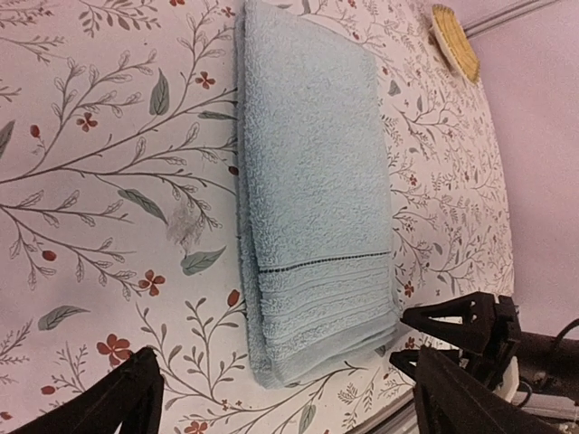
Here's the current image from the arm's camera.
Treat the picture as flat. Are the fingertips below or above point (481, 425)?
above
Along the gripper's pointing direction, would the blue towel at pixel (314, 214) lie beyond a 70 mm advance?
yes
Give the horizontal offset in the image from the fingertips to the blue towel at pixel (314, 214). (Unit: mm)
right by 19
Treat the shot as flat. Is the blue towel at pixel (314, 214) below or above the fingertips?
above
